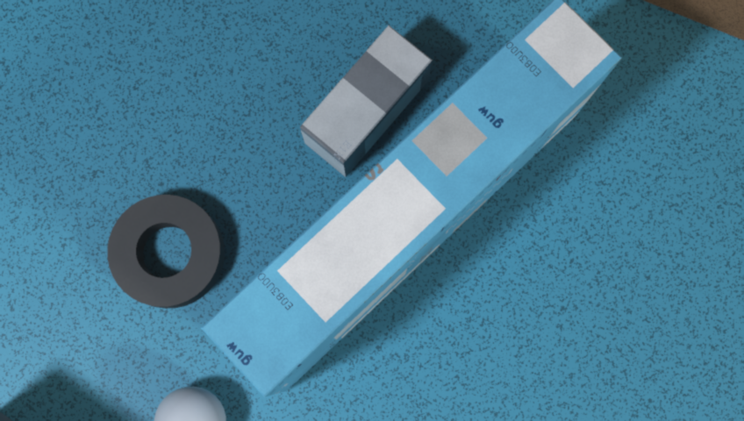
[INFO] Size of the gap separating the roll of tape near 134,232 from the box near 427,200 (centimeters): 3.0 cm
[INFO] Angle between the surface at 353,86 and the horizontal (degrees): 0 degrees
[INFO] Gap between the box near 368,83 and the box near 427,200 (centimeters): 2.4 cm
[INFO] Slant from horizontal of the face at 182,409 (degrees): 25 degrees
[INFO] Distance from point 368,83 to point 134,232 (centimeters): 16.0 cm
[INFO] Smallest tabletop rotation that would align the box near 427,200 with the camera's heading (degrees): 48 degrees
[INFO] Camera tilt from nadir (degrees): 9 degrees
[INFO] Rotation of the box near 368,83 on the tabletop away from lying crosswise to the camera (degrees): 50 degrees
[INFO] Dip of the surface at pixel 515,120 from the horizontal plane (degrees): 0 degrees
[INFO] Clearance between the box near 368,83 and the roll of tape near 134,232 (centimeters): 7.1 cm
